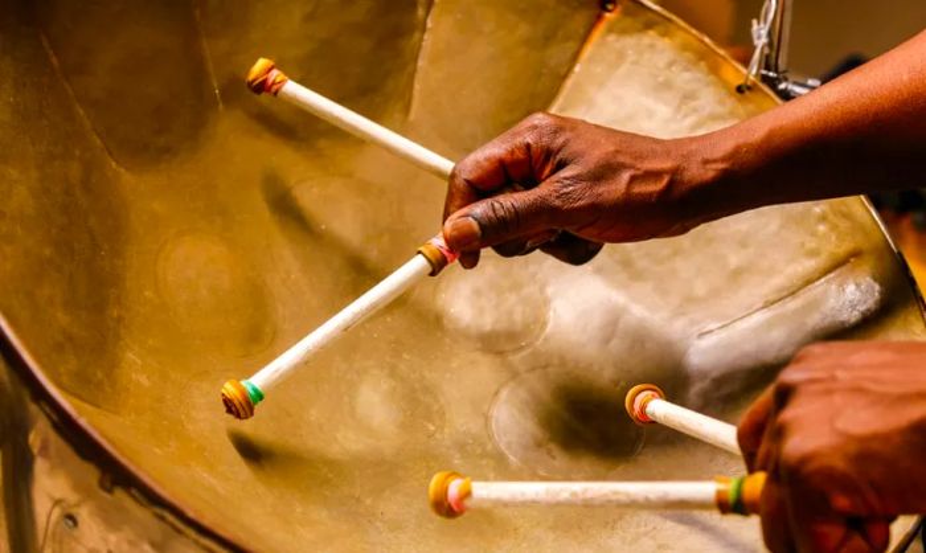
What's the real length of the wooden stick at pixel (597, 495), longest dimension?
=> 5.3 in
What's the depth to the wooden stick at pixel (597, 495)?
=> 27.5 in
